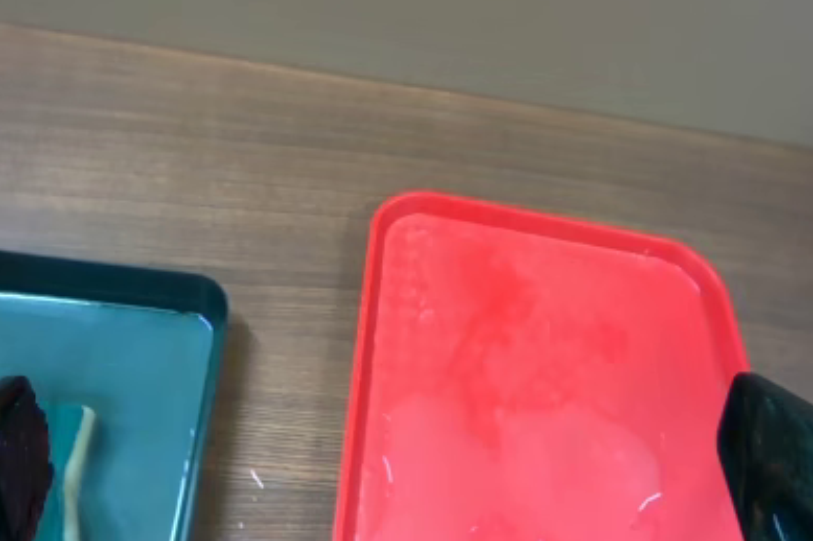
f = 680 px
Q: Is the red tray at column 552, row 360 beyond where the jaws end up after a 17 cm advance along their pointing direction?
A: Yes.
Q: Is the red tray left or right of the robot hand?
A: right
